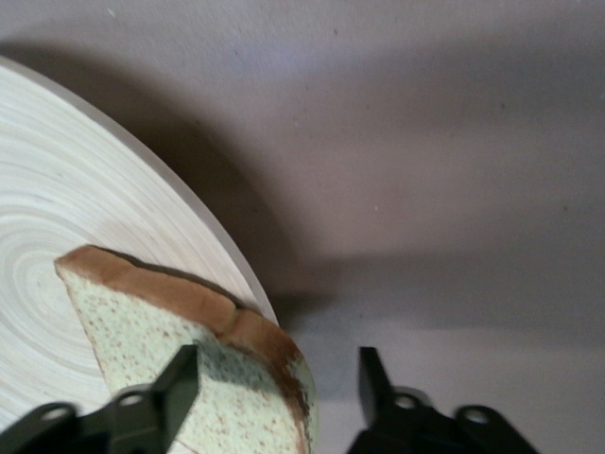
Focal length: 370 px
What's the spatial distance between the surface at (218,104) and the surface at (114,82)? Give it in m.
0.051
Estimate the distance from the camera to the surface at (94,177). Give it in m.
0.155
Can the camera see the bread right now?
yep
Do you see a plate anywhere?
yep
